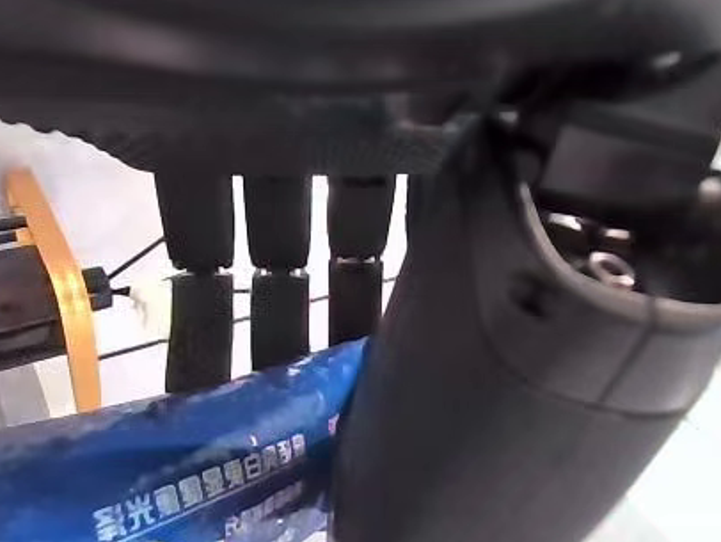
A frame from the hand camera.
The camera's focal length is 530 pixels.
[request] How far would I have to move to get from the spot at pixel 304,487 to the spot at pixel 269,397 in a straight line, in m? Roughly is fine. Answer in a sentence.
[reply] The distance from the spot at pixel 304,487 to the spot at pixel 269,397 is 0.02 m.
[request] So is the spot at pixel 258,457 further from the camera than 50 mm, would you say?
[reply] Yes
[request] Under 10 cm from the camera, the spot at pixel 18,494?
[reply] Yes
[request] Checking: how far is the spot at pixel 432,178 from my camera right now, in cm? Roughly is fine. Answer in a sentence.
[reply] The range from the camera to the spot at pixel 432,178 is 7 cm.
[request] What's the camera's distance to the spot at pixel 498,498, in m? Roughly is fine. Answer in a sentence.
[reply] The spot at pixel 498,498 appears at a camera distance of 0.07 m.
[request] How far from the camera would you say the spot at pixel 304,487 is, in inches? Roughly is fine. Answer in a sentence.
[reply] The estimated depth of the spot at pixel 304,487 from the camera is 4 in.
